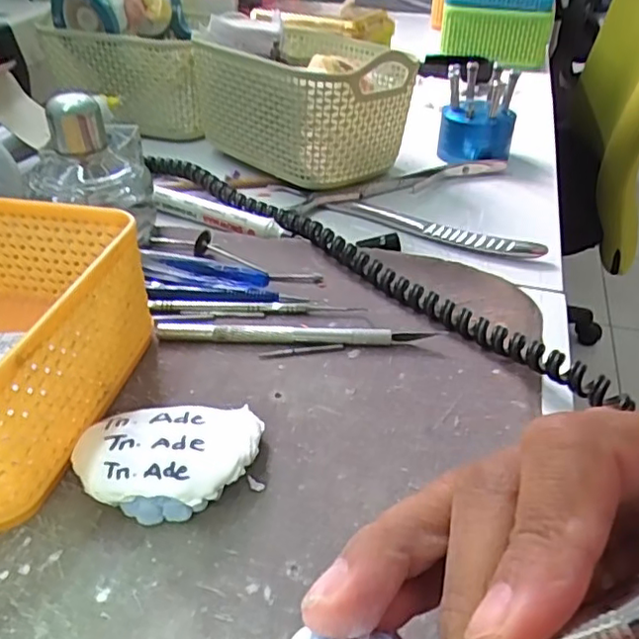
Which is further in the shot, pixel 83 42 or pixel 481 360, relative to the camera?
pixel 83 42

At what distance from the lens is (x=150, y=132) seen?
52.6cm

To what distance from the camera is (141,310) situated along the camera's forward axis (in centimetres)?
28.7

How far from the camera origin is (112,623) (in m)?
0.19

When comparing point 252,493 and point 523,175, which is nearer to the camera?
point 252,493

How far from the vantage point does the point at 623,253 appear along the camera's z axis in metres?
1.07

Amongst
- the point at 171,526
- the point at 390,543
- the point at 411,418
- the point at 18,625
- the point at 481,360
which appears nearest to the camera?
the point at 390,543

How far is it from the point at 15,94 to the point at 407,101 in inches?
10.91

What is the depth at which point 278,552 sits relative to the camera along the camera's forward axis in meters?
0.21

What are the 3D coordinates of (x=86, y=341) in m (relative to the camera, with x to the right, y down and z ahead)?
(-0.091, 0.009, 0.240)

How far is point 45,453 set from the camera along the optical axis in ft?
0.73

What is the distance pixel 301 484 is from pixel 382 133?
0.29 m

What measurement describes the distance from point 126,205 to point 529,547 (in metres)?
0.35

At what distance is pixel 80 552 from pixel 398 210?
0.28m

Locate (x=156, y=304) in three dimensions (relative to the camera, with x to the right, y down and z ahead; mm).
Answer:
(-86, -8, 323)

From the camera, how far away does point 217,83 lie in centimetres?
44.0

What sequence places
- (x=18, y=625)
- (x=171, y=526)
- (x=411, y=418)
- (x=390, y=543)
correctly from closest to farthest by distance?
1. (x=390, y=543)
2. (x=18, y=625)
3. (x=171, y=526)
4. (x=411, y=418)

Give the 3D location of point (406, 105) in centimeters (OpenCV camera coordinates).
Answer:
(6.2, -15.5, 44.2)

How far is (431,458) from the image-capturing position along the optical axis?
9.70 inches

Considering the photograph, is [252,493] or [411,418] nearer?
[252,493]

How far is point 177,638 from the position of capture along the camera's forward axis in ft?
0.62

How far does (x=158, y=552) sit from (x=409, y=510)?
112 mm

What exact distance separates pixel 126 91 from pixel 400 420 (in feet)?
1.28
